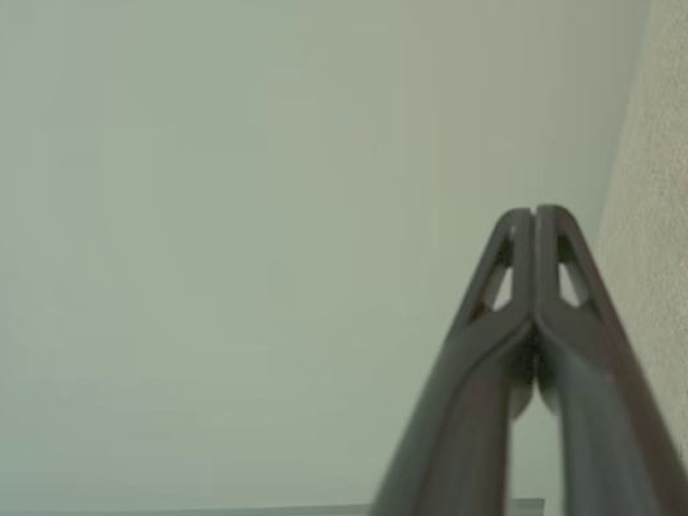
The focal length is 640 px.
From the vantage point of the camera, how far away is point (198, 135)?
0.797m

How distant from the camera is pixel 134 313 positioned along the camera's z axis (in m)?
0.982

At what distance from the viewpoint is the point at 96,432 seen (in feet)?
3.763

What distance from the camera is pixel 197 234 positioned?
887 millimetres

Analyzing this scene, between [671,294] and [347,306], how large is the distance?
674mm

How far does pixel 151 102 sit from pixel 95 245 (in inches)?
8.90

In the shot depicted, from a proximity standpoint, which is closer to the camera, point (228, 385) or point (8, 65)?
point (8, 65)

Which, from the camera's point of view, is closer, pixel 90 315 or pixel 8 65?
pixel 8 65

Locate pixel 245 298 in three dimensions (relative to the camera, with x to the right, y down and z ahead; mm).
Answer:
(-128, 51, 950)

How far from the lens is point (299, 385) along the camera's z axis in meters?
1.053

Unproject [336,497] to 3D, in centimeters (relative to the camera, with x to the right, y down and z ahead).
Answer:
(-0.6, 41.9, 123.2)

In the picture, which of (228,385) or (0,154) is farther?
(228,385)

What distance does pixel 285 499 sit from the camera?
48.75 inches

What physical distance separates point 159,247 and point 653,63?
2.305ft

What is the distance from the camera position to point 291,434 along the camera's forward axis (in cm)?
112.5

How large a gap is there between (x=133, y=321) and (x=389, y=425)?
1.365 feet

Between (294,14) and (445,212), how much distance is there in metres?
0.308

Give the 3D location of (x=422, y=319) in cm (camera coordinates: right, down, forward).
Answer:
(11.3, 8.9, 95.4)

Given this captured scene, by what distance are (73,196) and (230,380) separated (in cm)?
35.2

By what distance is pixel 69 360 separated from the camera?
105.2 centimetres

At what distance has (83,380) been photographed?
3.526 ft
